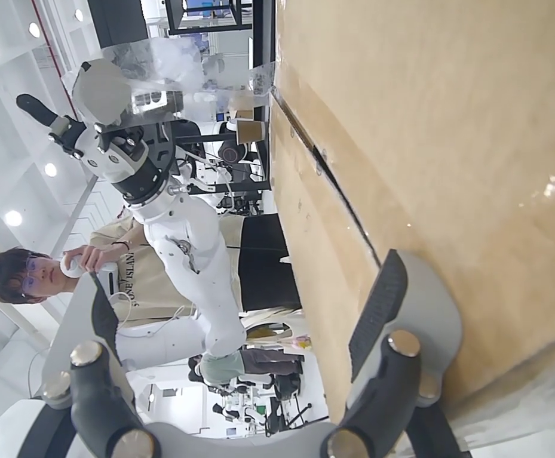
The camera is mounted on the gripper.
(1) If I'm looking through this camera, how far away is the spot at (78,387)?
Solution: It's about 6.5 cm away.
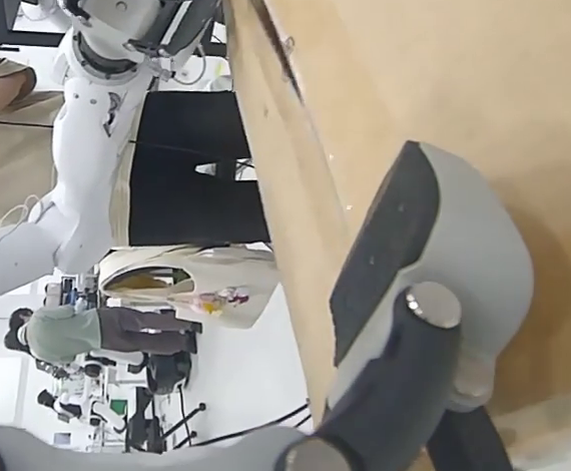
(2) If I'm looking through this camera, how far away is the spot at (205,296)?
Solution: It's about 153.0 cm away.
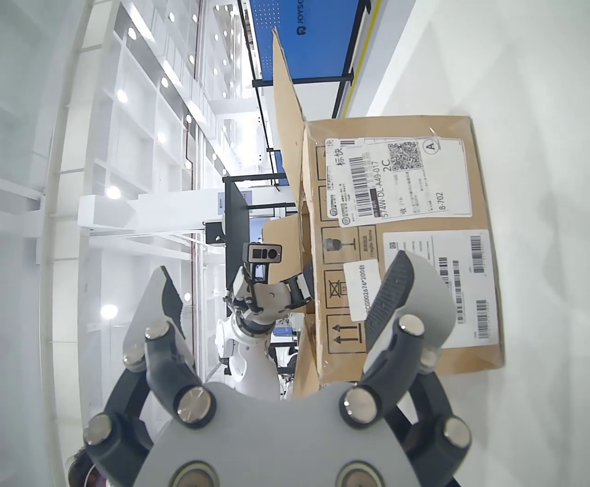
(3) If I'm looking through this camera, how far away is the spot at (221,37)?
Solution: It's about 578.1 cm away.
